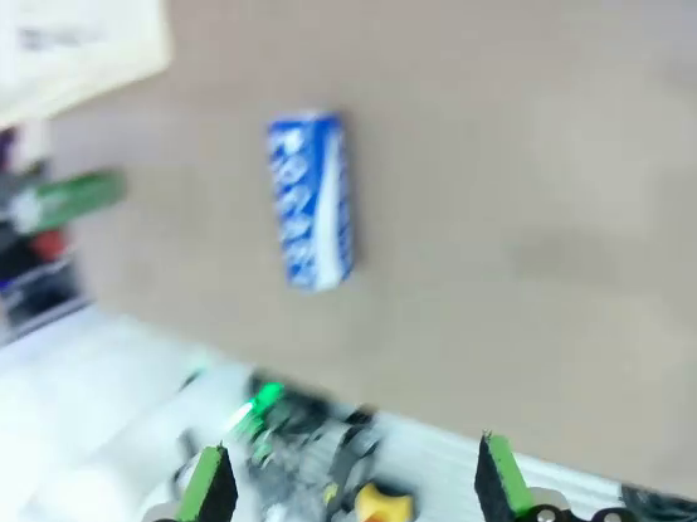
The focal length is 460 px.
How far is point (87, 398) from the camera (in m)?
1.227
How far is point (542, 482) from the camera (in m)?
0.531
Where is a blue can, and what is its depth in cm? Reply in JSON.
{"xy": [311, 203], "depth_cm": 34.3}
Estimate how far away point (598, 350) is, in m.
0.297
